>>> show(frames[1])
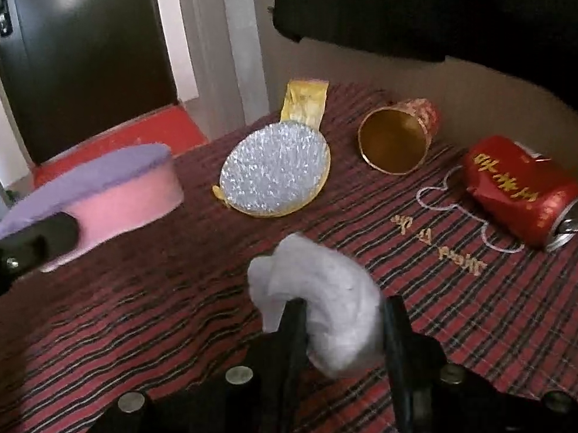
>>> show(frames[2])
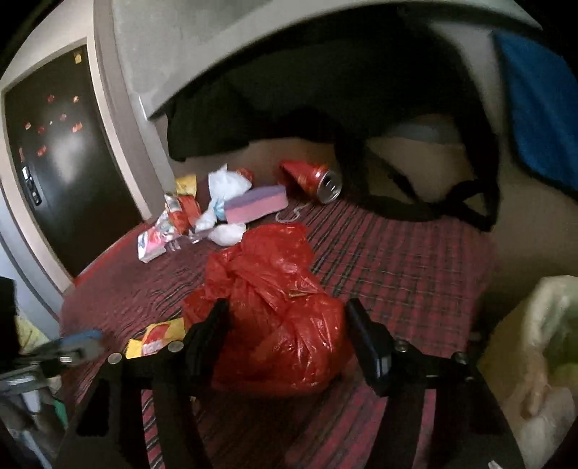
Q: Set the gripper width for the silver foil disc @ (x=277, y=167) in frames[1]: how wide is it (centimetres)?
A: ~10.5 centimetres
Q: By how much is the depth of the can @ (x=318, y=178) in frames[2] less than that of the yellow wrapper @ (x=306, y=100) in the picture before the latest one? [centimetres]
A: 7.1 centimetres
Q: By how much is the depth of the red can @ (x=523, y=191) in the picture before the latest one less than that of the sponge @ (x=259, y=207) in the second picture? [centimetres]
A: 7.1 centimetres
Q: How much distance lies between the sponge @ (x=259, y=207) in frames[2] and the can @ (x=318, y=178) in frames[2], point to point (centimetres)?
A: ~9.3 centimetres
